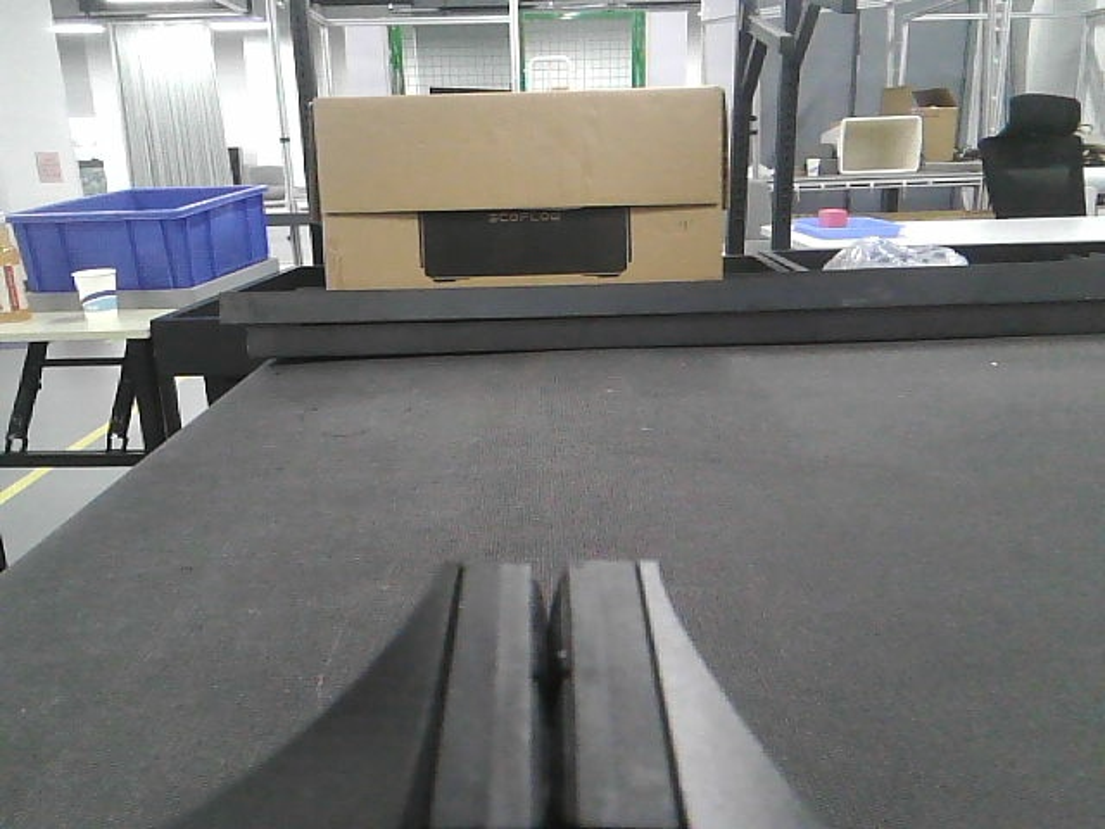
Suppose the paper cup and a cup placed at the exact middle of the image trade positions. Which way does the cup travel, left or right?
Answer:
Left
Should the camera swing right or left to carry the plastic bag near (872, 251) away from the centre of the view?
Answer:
Left
